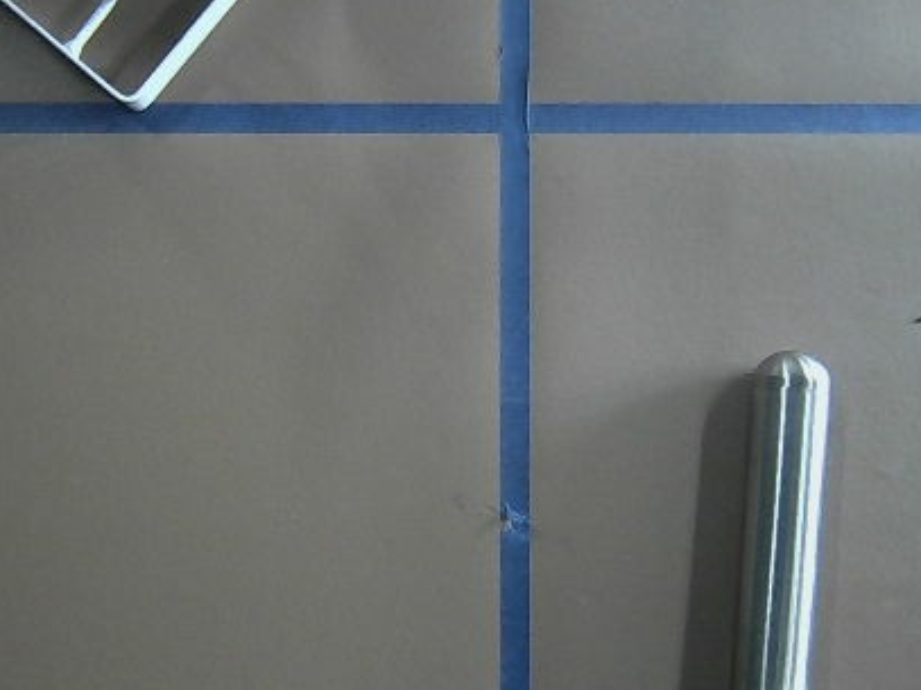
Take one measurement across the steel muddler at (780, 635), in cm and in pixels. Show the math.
Actual size ≈ 2.3 cm
Edge pixels: (738, 632), (813, 638)
Size in pixels = sqrt((813 - 738)^2 + (638 - 632)^2) = 75 px
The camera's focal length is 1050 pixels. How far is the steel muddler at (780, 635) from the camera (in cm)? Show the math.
Distance = focal length * actual size / size in pixels = 1050 * 2.3 / 75 = 32.2 cm
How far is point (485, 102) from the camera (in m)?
0.343
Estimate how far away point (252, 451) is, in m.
0.345
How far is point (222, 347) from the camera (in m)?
0.343
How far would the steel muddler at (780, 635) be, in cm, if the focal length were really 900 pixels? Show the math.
Distance = focal length * actual size / size in pixels = 900 * 2.3 / 75 = 27.6 cm
